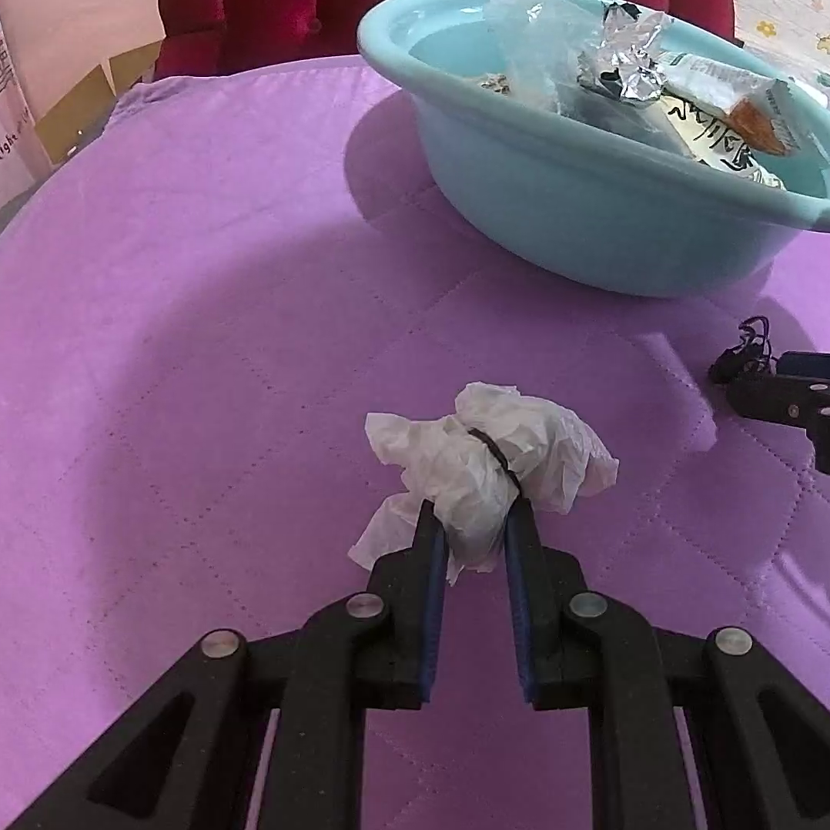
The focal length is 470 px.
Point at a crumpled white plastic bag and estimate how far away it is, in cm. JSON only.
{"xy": [487, 461], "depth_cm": 11.4}
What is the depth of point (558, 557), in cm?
9.6
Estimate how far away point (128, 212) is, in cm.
21.1
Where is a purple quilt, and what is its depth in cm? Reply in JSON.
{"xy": [171, 338], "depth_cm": 17.6}
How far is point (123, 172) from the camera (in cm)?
22.9
